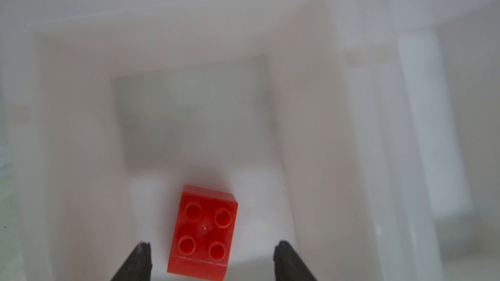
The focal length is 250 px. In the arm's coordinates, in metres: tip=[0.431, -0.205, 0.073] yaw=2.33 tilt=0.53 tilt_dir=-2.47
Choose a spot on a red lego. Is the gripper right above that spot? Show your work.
Red lego: at (199, 254)
Going straight down, the gripper lands at: (211, 222)
Gap right in the picture ≈ -0.007 m
Gap up in the picture ≈ -0.016 m
Picture right, in the arm's axes = (cos(yaw), sin(yaw)) = (cos(2.33), sin(2.33)) = (-0.688, 0.725)
Picture up, in the arm's axes = (-sin(yaw), cos(yaw)) = (-0.725, -0.688)
Move = gap right × picture right + gap up × picture up = -0.007 × (-0.688, 0.725) + (-0.016) × (-0.725, -0.688) = (0.016, 0.006) m
Target = tip + move = (0.431, -0.205) + (0.016, 0.006) = (0.447, -0.199) m
Distance to move = √(0.016² + 0.006²) = 0.017 m
Lined up (within 0.02 m)? 0.017 < 0.02, so yes
